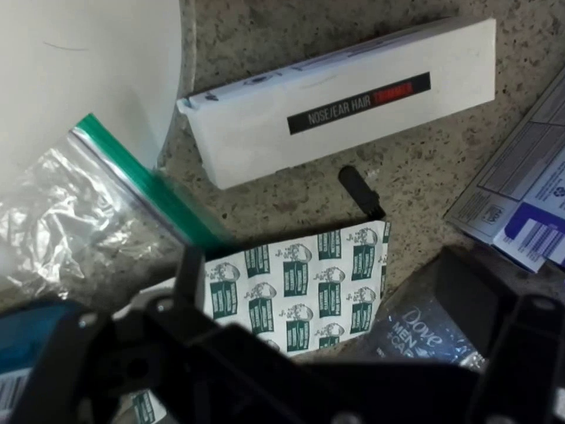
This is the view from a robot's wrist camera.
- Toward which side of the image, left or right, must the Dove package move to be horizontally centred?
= left
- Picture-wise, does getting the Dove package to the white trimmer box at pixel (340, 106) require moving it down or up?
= up
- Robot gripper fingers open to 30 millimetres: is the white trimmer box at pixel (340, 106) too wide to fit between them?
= Yes
